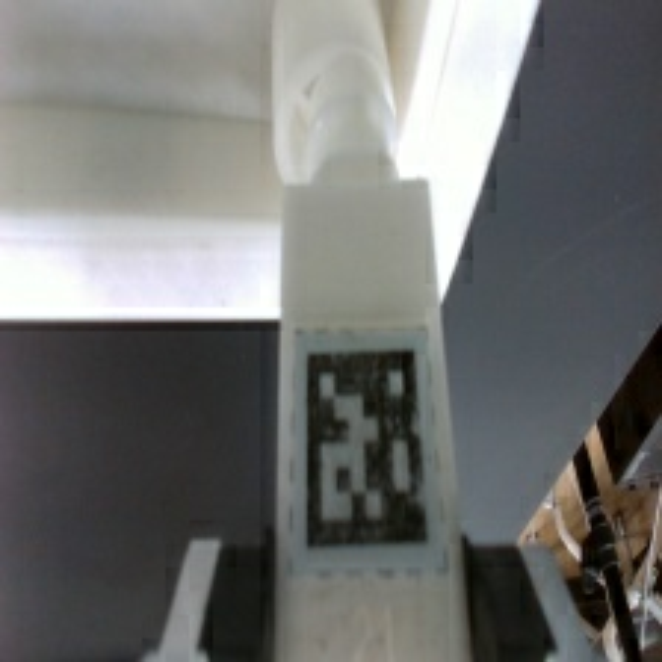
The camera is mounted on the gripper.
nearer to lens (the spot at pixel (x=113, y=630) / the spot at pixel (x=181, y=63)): The spot at pixel (x=181, y=63).
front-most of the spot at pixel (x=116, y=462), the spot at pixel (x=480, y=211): The spot at pixel (x=480, y=211).
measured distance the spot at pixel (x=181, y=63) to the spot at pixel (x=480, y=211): 11.7 centimeters.
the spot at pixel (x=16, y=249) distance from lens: 13.2 centimeters.
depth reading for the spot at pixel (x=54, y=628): 33.6 centimeters.
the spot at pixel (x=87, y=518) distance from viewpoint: 26.7 centimeters.
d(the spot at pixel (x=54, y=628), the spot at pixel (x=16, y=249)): 26.9 centimeters.
